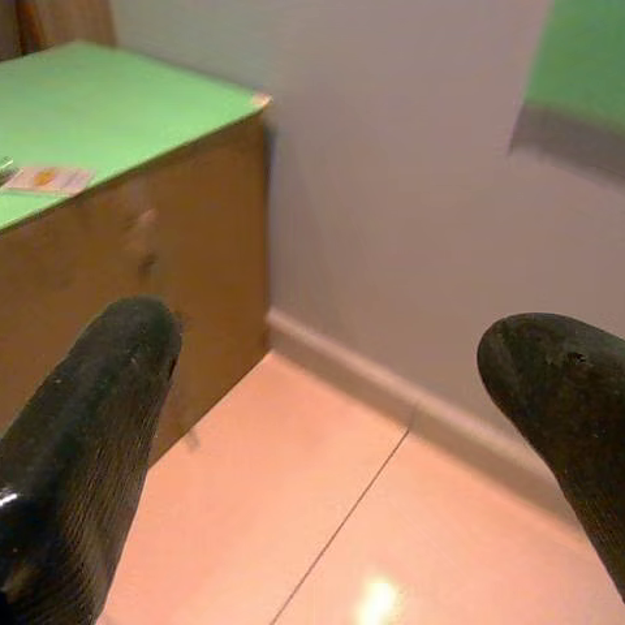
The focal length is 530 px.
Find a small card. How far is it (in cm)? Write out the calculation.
Location: (34, 179)
Edges: (11, 177), (89, 182)
Span in pixels = sqrt((89 - 11)^2 + (182 - 177)^2) = 78 px
Physical span ≈ 8.3 cm
Depth = focal length * physical span / span in pixels = 530 * 8.3 / 78 = 56.4 cm
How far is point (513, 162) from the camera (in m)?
0.55
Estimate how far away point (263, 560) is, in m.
0.76
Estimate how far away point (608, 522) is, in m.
0.07
